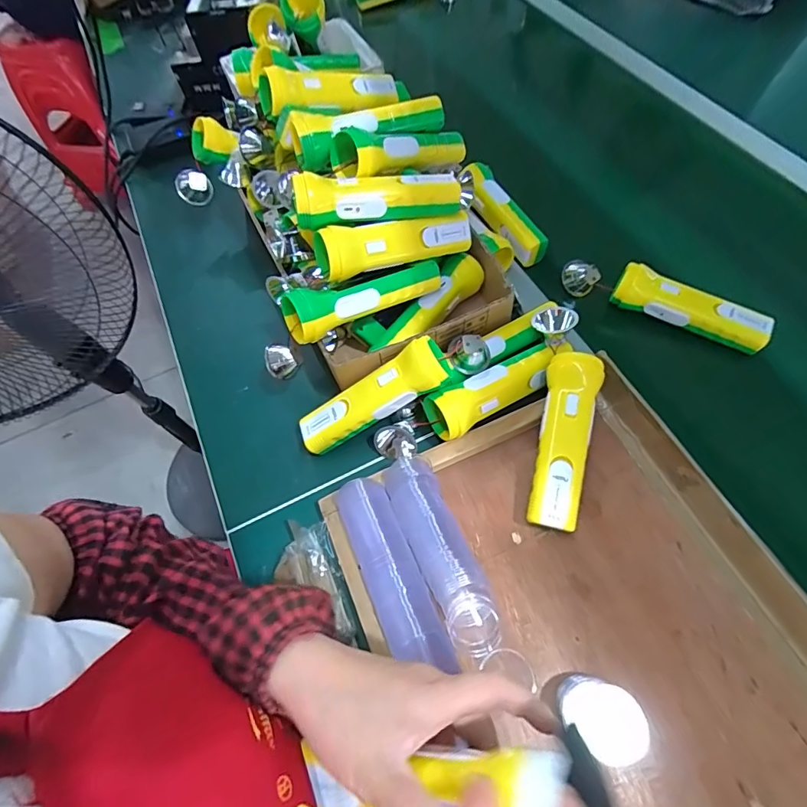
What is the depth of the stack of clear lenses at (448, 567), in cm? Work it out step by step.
Edge pixels: (399, 456), (489, 651)
True span ≈ 19.3 cm
Span in pixels = √((489 − 399)² + (651 − 456)²) = 215 px
Focal length ≈ 460 px
Distance from the camera = focal length × true span / span in pixels = 460 × 19.3 / 215 = 41.3 cm
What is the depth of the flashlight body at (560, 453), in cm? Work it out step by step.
Edge pixels: (580, 351), (546, 528)
True span ≈ 17.0 cm
Span in pixels = √((580 − 546)² + (528 − 351)²) = 180 px
Distance from the camera = focal length × true span / span in pixels = 460 × 17.0 / 180 = 43.4 cm
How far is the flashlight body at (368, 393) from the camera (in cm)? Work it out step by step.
Edge pixels: (306, 448), (442, 352)
True span ≈ 16.8 cm
Span in pixels = √((442 − 306)² + (448 − 352)²) = 166 px
Distance from the camera = focal length × true span / span in pixels = 460 × 16.8 / 166 = 46.6 cm
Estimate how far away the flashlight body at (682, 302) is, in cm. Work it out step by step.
Edge pixels: (618, 280), (772, 337)
True span ≈ 18.3 cm
Span in pixels = √((772 − 618)² + (337 − 280)²) = 164 px
Distance from the camera = focal length × true span / span in pixels = 460 × 18.3 / 164 = 51.3 cm
